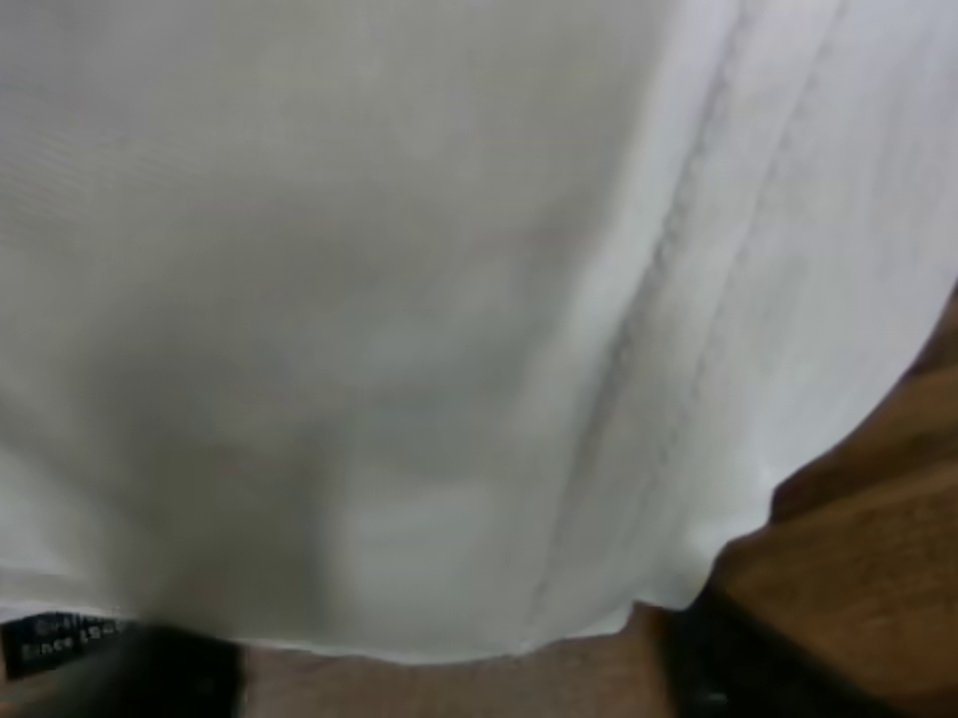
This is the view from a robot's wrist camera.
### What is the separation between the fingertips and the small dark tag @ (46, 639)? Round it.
0.07 m

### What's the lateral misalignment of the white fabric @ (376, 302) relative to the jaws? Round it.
0.01 m left

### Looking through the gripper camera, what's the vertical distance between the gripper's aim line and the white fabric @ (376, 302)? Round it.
0.05 m up

